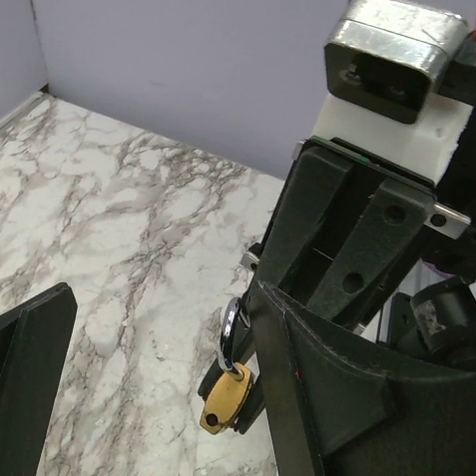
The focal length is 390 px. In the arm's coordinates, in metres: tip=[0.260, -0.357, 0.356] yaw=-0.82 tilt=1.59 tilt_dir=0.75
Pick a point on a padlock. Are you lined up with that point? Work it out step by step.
Padlock: at (227, 398)
Spot straight below the gripper: (145, 471)
Gap right in the image ≈ 0.029 m
Gap up in the image ≈ -0.027 m (measured in the arm's xy plane; from this camera angle, the point appears above the landing spot)
Image right, in the arm's axes = (cos(yaw), sin(yaw)) = (cos(-0.82), sin(-0.82)) = (0.682, -0.731)
Image up, in the arm's axes = (-sin(yaw), cos(yaw)) = (0.731, 0.682)
Move = gap right × image right + gap up × image up = 0.029 × (0.682, -0.731) + (-0.027) × (0.731, 0.682) = (0.000, -0.040) m
New position = tip + move = (0.260, -0.357) + (0.000, -0.040) = (0.260, -0.397) m
Length of the move = √(0.000² + (-0.040)²) = 0.040 m
Lined up (within 0.02 m)? 0.040 ≥ 0.02, so no
